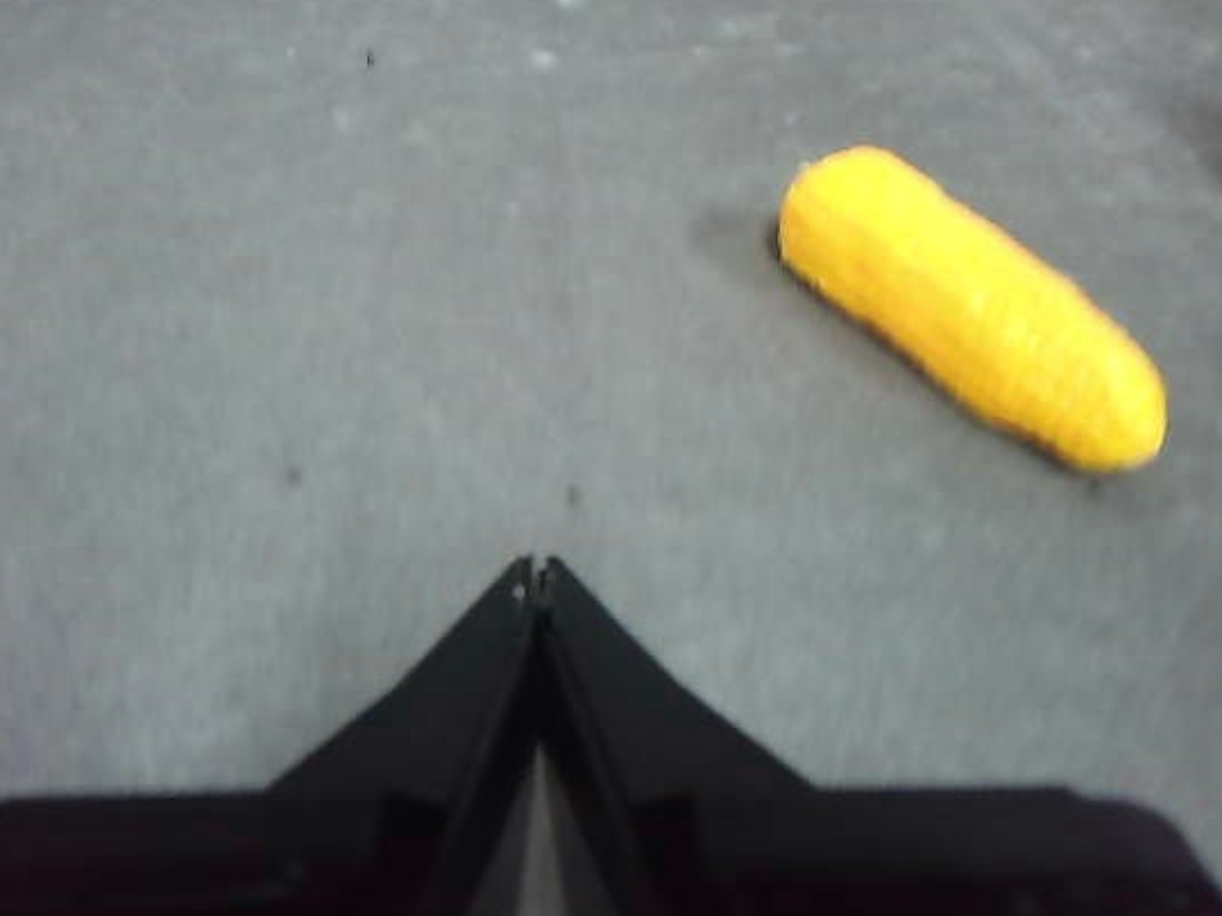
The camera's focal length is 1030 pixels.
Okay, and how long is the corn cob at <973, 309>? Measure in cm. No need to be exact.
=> About 14 cm
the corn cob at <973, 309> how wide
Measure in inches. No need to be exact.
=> About 2 in
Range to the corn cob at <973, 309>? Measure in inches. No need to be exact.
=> About 12 in
